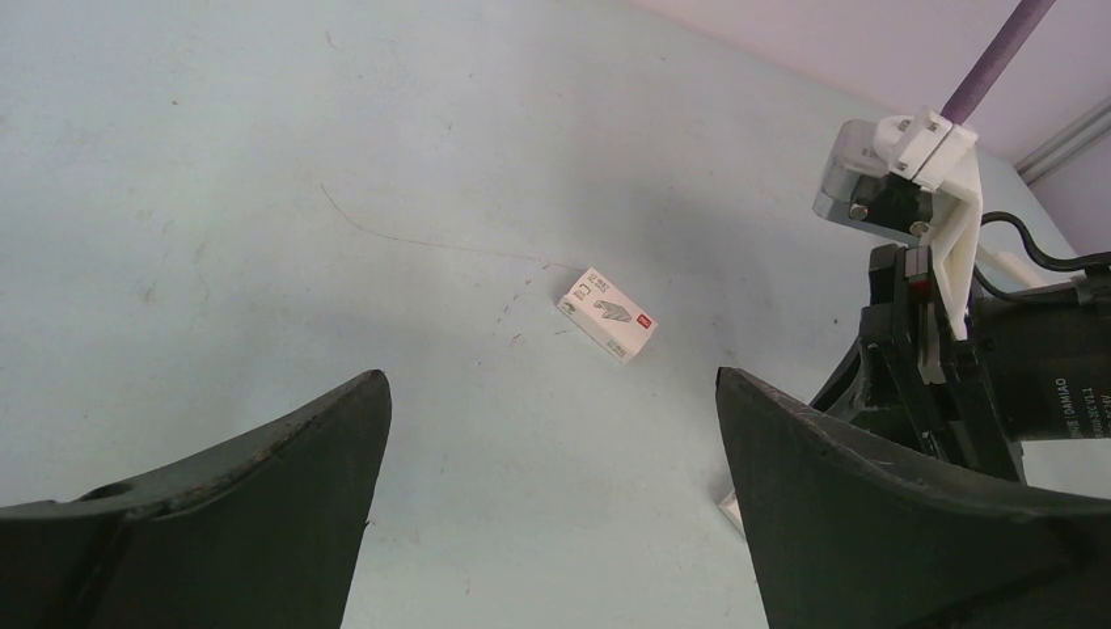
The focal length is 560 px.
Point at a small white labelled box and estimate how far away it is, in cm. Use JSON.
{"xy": [595, 304], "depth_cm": 33.0}
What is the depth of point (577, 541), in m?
0.27
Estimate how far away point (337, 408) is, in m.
0.12
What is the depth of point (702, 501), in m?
0.31
